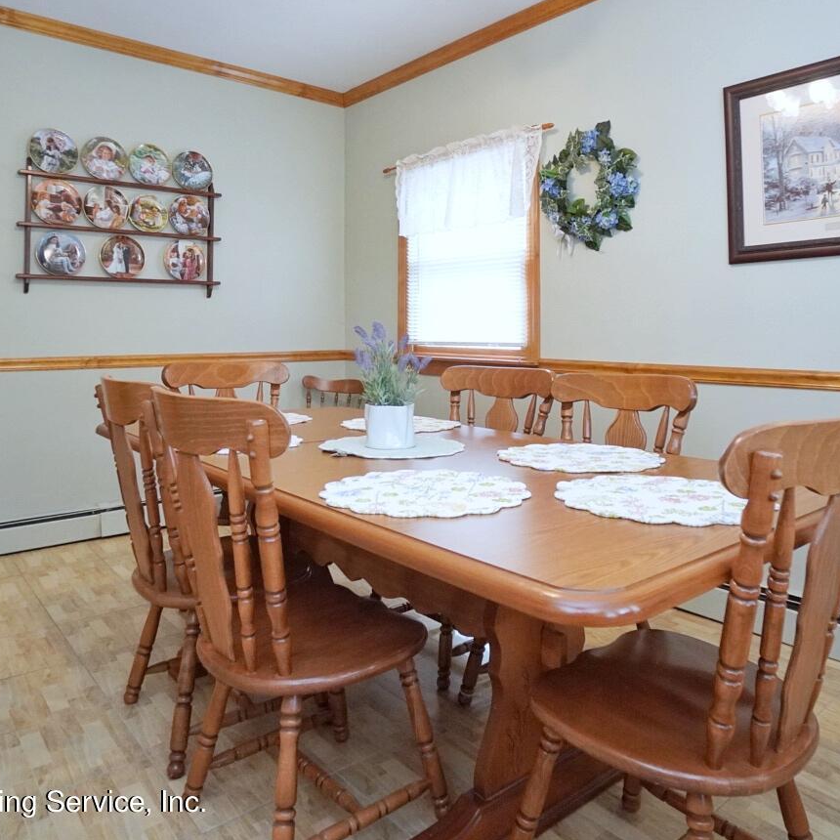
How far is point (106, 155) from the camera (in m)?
3.392
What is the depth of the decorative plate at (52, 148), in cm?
326.1
